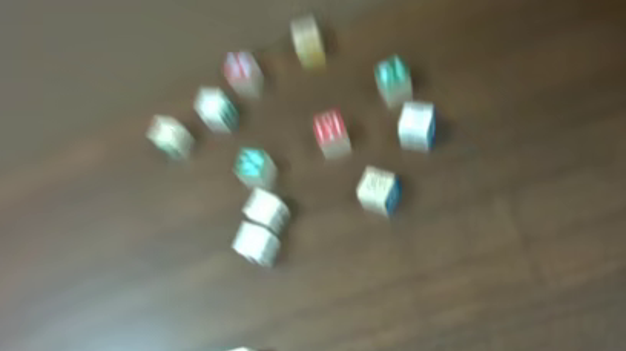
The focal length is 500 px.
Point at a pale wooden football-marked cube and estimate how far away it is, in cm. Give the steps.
Position in the image: (379, 189)
Opposite edges: (372, 211), (386, 170)
Size in the image = sqrt((386 - 372)^2 + (211 - 170)^2) = 43 px
Actual size: about 4.2 cm
Depth = focal length * actual size / size in the image = 500 * 4.2 / 43 = 48.8 cm
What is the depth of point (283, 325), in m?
0.491
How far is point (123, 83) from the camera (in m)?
0.607
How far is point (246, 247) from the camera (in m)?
0.501
